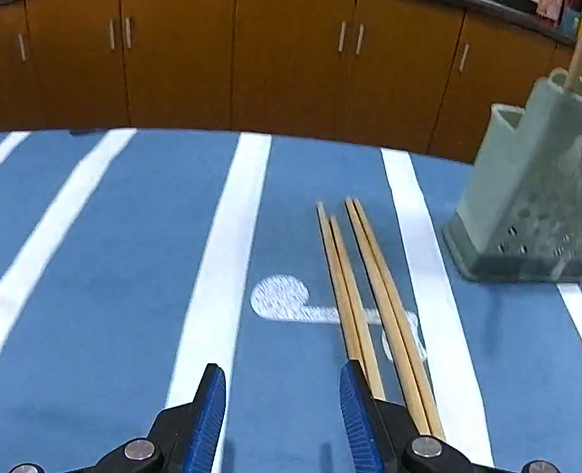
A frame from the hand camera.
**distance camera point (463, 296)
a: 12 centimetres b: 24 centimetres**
b

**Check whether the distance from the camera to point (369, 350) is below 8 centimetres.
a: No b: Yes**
a

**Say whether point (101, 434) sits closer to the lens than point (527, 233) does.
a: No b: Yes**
b

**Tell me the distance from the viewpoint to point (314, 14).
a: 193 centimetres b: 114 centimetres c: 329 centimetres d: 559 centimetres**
b

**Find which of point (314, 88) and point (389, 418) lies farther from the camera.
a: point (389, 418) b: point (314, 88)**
b

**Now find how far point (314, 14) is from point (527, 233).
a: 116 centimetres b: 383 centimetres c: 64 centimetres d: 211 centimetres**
a

